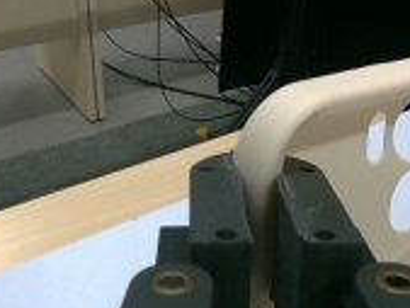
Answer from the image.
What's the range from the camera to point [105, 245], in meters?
It's about 0.428 m away.

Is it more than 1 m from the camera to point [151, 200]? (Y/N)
N

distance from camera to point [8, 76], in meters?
That's 2.170 m.

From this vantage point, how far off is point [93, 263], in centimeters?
41.3 cm or so.

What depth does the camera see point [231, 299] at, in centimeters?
Roughly 8.2 cm.

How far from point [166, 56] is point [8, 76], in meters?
It comes to 0.656 m.

